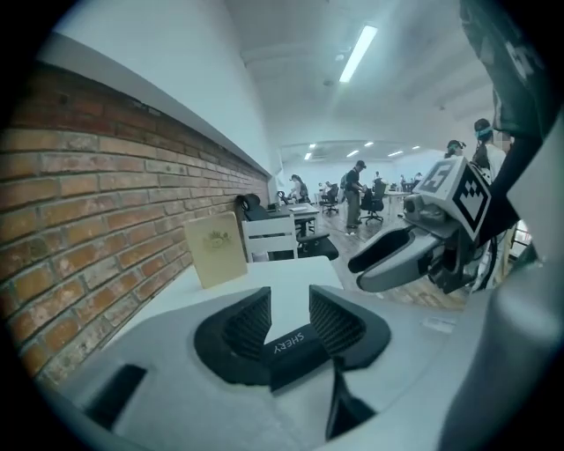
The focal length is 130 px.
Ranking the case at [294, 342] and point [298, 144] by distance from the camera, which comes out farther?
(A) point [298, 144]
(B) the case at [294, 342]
A

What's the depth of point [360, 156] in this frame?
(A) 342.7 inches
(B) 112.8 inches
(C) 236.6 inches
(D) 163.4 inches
D

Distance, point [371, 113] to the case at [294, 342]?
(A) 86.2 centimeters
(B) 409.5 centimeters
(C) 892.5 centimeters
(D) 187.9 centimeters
B

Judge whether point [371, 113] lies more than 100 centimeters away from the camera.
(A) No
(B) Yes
B

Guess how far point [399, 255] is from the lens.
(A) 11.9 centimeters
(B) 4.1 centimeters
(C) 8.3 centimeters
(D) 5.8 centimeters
A

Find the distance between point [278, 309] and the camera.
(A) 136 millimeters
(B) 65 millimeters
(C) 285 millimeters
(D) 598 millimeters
C

